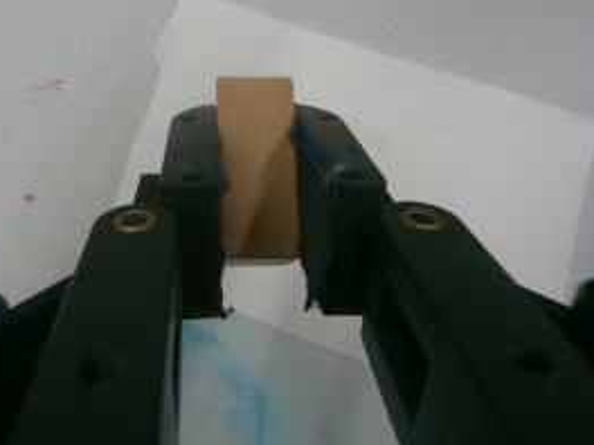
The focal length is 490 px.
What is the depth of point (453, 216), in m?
0.079
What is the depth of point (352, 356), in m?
0.147
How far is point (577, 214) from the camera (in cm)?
15.7
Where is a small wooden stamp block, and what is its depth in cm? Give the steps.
Position in the image: (257, 162)
Endpoints: (254, 78), (261, 260)
Size in the image = sqrt((261 - 254)^2 + (260 - 78)^2) = 182 px
Real size: about 3.8 cm
Distance from the camera = focal length * real size / size in the image = 490 * 3.8 / 182 = 10.2 cm
